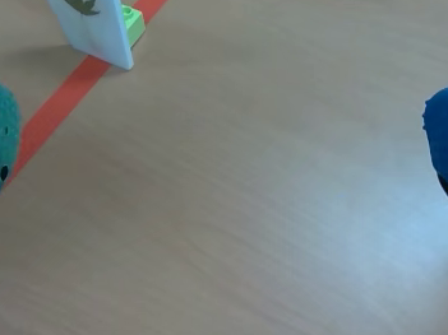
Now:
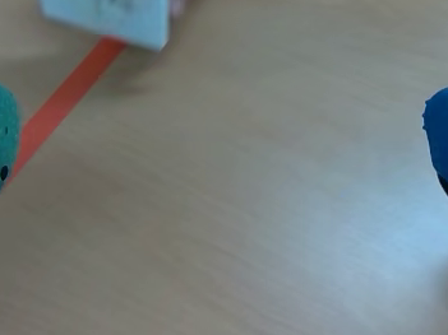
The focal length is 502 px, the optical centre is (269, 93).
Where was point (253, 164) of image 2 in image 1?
[267, 152]
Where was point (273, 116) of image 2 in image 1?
[288, 104]
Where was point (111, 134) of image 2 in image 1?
[124, 120]
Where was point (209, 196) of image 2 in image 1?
[223, 184]
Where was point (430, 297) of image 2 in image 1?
[446, 289]
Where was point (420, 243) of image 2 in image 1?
[436, 235]
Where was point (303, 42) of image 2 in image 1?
[318, 29]
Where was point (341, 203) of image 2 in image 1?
[356, 192]
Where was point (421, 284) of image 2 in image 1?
[437, 276]
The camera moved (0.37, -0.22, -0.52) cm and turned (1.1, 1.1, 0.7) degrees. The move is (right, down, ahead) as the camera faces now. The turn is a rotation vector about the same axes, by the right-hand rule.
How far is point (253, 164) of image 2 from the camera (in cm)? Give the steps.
Match in image 1: (267, 152)
Lens distortion: small
With the camera's turn undone = (267, 152) rotated by (-1.1, -1.1, -0.7) degrees = (258, 162)
Shift in x = 258 - 253 = 5 px, too small to triangulate
Estimated depth ≈ 33.5 cm
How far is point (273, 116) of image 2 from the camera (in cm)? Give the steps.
Match in image 1: (288, 104)
Lens distortion: small
With the camera's turn undone = (288, 104) rotated by (-1.1, -1.1, -0.7) degrees = (279, 113)
Shift in x = 279 - 273 = 6 px, too small to triangulate
Estimated depth ≈ 35.7 cm
